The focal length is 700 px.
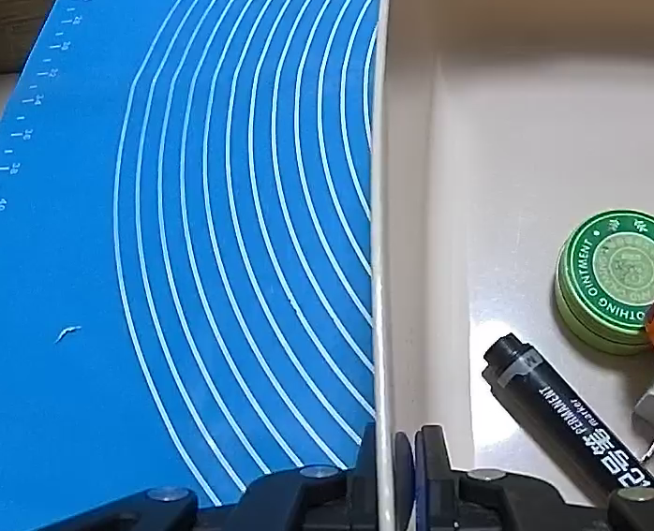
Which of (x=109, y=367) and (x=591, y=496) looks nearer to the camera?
(x=591, y=496)

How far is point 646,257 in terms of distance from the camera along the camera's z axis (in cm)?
21.5

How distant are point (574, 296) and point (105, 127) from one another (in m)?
0.213

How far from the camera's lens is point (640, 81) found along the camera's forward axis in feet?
0.903

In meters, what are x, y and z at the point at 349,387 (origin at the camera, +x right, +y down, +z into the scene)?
(0.007, 0.040, 0.229)

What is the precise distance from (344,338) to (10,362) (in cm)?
13.0

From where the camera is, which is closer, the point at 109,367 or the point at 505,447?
the point at 505,447

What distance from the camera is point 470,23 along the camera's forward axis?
0.899 feet

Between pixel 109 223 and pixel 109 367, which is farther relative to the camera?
pixel 109 223

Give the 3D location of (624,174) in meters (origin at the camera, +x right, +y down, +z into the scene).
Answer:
(0.115, -0.036, 0.254)

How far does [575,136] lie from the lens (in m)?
0.265

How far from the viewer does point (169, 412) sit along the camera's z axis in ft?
0.761

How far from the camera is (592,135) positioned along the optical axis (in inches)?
10.43

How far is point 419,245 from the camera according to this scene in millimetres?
222

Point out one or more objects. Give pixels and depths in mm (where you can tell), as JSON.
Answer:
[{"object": "mat", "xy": [180, 187], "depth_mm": 279}, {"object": "green ointment tin", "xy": [620, 273], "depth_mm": 213}, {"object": "beige bin", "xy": [397, 54]}, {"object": "black marker", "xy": [570, 411], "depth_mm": 200}]

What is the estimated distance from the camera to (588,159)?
25.9cm

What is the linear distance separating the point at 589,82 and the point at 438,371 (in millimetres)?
149

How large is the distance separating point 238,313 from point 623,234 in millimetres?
136
